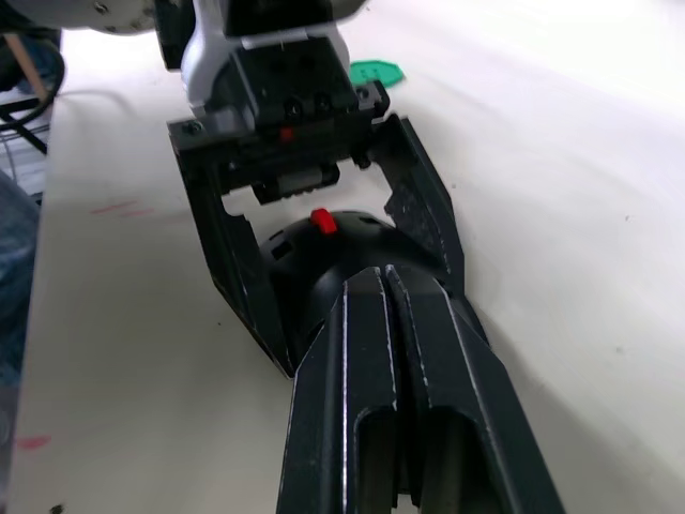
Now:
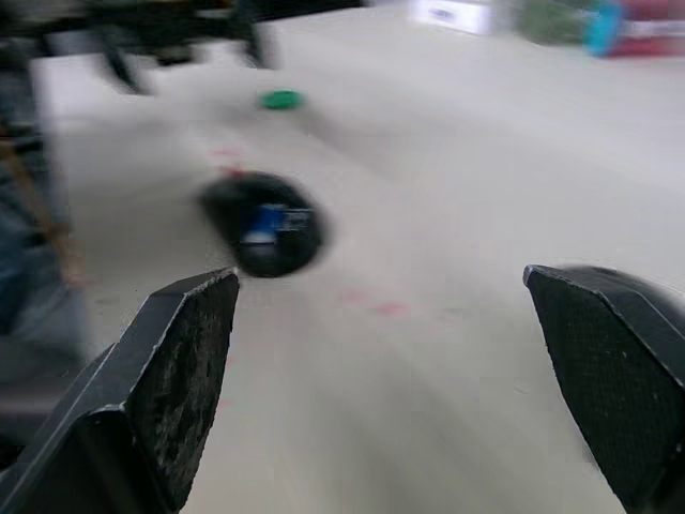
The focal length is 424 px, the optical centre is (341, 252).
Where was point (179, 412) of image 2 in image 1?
on the gripper
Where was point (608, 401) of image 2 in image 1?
on the gripper
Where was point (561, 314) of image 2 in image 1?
on the gripper
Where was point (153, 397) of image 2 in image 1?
on the gripper
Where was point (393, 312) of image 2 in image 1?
out of view
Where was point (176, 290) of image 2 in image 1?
on the gripper
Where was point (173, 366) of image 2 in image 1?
on the gripper
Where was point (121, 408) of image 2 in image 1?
on the gripper
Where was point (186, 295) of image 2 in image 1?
on the gripper
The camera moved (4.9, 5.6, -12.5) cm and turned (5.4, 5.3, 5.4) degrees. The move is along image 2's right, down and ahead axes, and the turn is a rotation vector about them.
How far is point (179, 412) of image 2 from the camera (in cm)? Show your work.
In image 1: it moves with the camera, so can't triangulate
Depth by eye ≈ 6.6 cm
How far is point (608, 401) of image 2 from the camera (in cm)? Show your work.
In image 1: it moves with the camera, so can't triangulate
Depth by eye ≈ 7.0 cm
